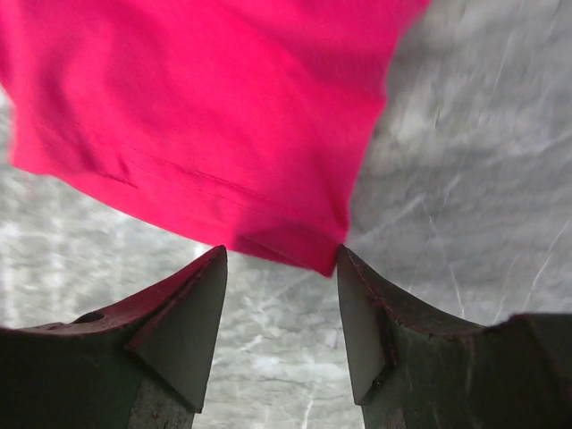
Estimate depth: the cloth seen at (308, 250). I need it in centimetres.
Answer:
Estimated at 15.4 centimeters.
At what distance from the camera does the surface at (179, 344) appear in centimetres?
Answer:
The surface at (179, 344) sits about 8.8 centimeters away.
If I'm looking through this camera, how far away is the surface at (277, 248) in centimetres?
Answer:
I'd say 15.6 centimeters.
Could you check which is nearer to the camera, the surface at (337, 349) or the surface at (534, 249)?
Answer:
The closer one is the surface at (534, 249).
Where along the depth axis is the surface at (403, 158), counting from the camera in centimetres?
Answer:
13.5 centimeters from the camera.
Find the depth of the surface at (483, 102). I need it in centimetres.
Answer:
I'd say 12.4 centimeters.
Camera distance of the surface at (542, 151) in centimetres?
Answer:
I'd say 12.7 centimeters.
